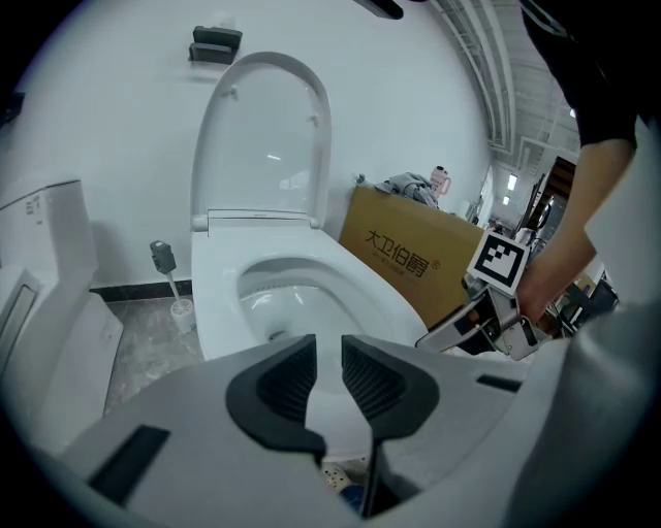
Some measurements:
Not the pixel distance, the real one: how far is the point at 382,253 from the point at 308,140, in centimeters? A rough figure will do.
Around 55 cm, point to point.

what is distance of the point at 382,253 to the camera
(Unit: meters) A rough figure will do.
That's 0.70 m.

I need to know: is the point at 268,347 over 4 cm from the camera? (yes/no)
Yes

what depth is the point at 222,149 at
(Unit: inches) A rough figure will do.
Maybe 11 in.

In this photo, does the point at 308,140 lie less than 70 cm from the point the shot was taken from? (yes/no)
Yes

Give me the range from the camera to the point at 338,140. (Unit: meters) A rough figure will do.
0.64 m or so.

